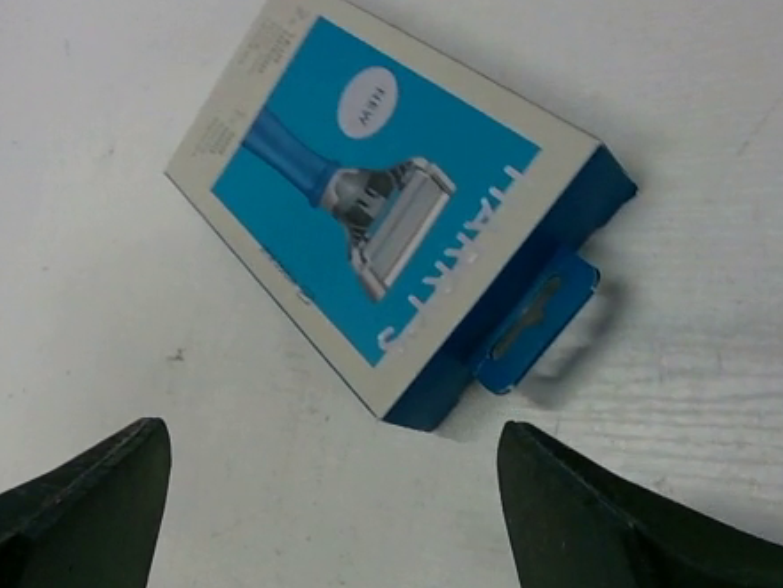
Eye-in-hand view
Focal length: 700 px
Tell me how wide the light blue razor pack at (411, 206) is. ~11.1 centimetres
